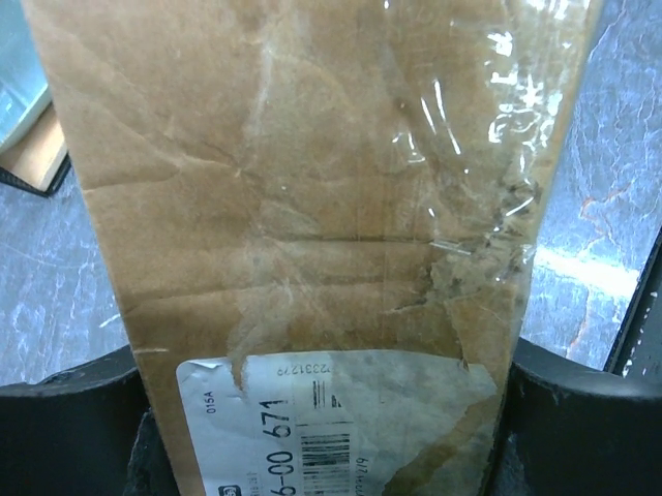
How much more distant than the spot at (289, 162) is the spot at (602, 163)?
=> approximately 18.1 cm
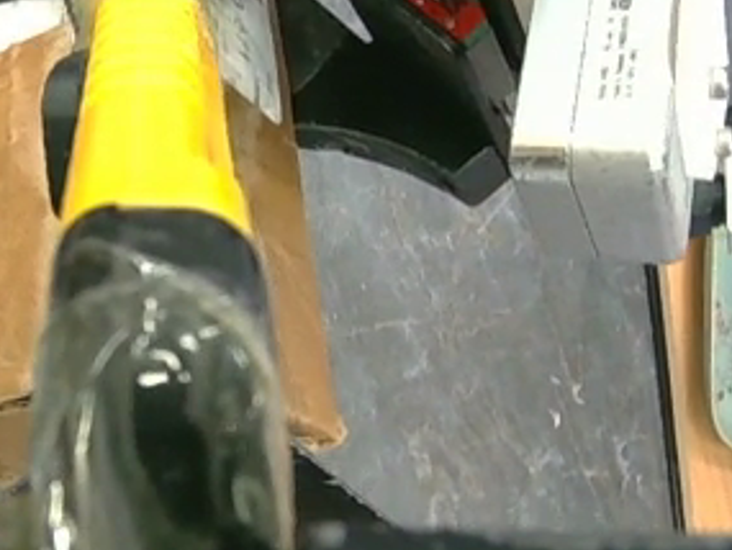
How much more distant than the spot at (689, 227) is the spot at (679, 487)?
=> approximately 48.4 cm
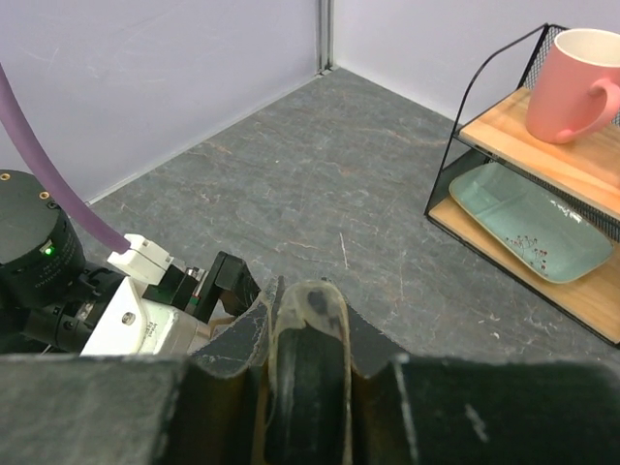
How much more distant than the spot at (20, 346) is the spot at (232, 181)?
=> approximately 44.4 cm
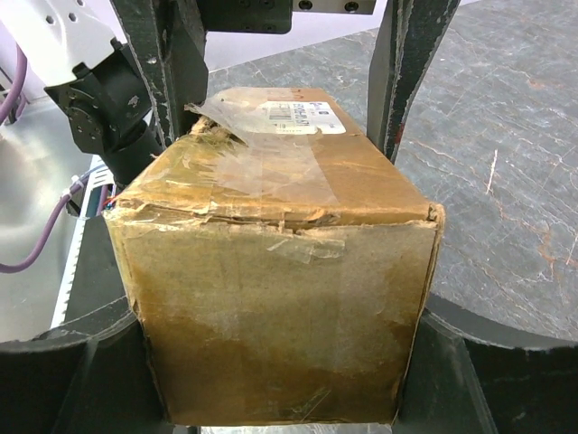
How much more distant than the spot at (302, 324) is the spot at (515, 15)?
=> approximately 46.2 cm
